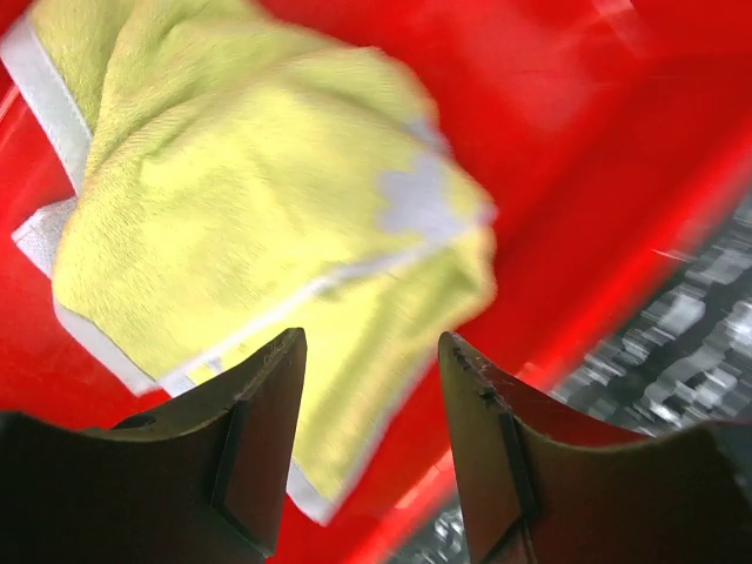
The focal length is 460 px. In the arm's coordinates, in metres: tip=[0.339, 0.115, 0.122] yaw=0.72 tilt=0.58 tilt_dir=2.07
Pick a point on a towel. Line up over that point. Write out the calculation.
Towel: pixel (267, 181)
Where the gripper would land: (349, 275)
Offset right in the image ≈ -0.038 m
Offset up in the image ≈ 0.046 m
Image right, in the arm's axes = (cos(yaw), sin(yaw)) = (cos(0.72), sin(0.72)) = (0.752, 0.659)
Image up, in the arm's axes = (-sin(yaw), cos(yaw)) = (-0.659, 0.752)
Move = offset right × image right + offset up × image up = -0.038 × (0.752, 0.659) + 0.046 × (-0.659, 0.752) = (-0.059, 0.010) m
Goal = tip + move = (0.339, 0.115) + (-0.059, 0.010) = (0.280, 0.125) m
Length of the move = √((-0.059)² + 0.010²) = 0.060 m
Already lined up (within 0.02 m)? 0.060 ≥ 0.02, so no
